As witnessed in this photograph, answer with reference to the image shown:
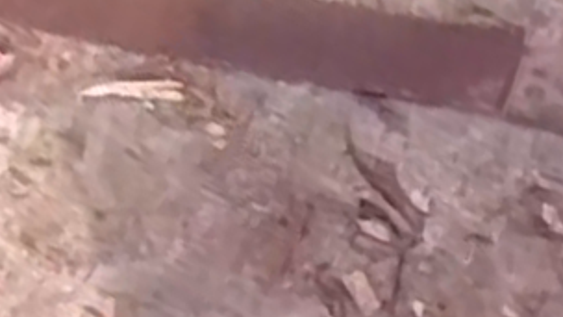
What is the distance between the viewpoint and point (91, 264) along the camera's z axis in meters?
0.750

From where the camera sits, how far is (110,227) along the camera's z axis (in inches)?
30.08

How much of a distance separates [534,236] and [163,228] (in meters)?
0.212

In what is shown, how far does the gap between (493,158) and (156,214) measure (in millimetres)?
199

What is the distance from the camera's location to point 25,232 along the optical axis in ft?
2.516

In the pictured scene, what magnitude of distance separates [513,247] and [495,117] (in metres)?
0.087

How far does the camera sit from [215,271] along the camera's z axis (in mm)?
738

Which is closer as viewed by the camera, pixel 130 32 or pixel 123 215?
pixel 123 215

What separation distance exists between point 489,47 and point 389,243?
149 millimetres

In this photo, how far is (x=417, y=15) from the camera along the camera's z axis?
0.823 metres

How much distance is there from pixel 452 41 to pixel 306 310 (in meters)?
0.203

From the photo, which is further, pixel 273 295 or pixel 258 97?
pixel 258 97

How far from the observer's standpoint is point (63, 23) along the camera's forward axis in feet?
2.797

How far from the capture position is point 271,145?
30.86 inches

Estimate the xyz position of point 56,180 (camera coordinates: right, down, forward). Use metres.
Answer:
(-0.132, 0.013, 0.785)

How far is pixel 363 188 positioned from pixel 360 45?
0.111m

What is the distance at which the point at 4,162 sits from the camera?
795mm

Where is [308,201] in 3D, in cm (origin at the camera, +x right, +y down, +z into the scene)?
(1.6, 2.5, 75.7)

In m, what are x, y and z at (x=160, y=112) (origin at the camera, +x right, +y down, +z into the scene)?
(-0.073, -0.028, 0.804)

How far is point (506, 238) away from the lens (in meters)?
0.732
